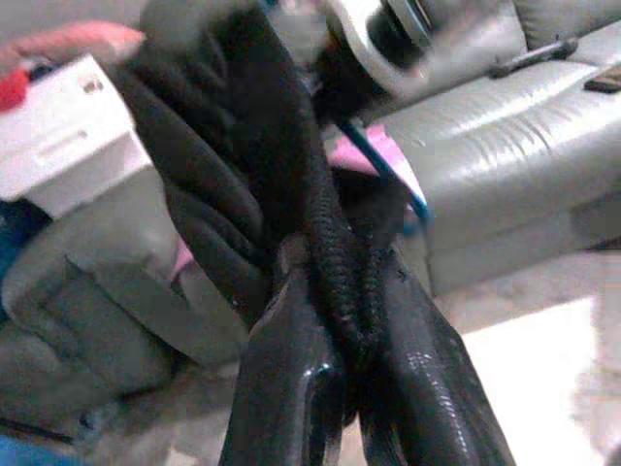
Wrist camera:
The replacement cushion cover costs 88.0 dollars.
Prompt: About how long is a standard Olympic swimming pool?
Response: A standard Olympic swimming pool is 50 metres long.

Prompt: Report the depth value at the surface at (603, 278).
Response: 34.8 inches.

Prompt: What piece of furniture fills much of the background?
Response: A sofa

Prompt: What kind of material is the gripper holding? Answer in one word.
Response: Fabric

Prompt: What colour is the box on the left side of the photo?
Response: White

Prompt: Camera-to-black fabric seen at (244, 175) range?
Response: 5.8 inches.

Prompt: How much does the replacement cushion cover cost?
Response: 88.0 dollars

